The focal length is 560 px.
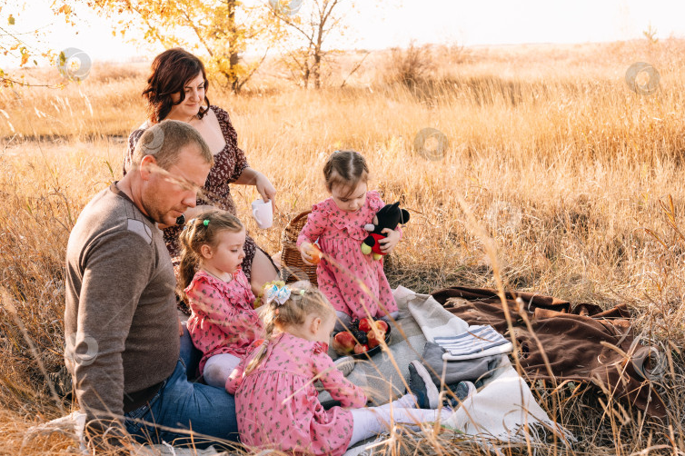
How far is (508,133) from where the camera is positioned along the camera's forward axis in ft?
21.5

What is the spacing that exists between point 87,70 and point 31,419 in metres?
3.64

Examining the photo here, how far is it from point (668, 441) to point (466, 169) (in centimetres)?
375

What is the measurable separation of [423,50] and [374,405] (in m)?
12.4

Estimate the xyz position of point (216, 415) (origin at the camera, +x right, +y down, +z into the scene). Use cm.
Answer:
(-54, 80, 238)

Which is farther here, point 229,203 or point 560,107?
point 560,107

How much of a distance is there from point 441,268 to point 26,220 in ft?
10.2

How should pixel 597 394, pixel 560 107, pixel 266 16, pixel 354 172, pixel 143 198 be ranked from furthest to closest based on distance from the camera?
pixel 266 16
pixel 560 107
pixel 354 172
pixel 597 394
pixel 143 198

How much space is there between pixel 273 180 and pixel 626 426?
4165 mm

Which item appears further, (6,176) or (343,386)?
(6,176)

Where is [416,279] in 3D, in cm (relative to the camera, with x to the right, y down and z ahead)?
(58, 40, 439)

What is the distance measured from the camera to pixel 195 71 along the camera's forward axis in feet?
11.1

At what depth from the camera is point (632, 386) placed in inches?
101

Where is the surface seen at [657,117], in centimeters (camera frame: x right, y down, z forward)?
(315, -110, 557)

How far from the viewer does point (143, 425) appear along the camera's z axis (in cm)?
225

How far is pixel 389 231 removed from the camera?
11.7ft

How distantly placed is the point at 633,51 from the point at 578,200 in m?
6.02

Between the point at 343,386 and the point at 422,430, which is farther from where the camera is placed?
the point at 343,386

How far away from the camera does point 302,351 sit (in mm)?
2312

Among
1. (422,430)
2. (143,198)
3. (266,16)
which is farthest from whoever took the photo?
(266,16)

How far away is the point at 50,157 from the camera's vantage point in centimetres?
619

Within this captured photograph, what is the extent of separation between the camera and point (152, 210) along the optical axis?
2.05 meters

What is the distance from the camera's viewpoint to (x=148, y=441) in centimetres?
221
